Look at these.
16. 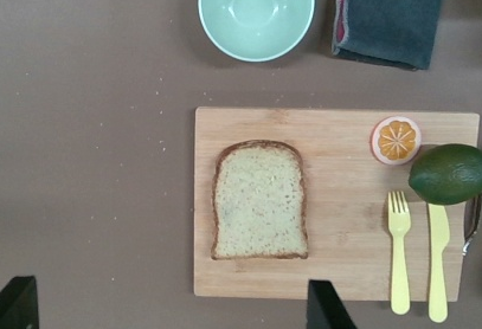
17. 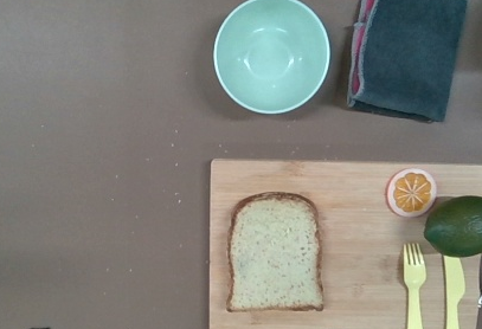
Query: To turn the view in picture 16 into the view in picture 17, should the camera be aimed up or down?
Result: Up
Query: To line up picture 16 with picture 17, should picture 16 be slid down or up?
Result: Down
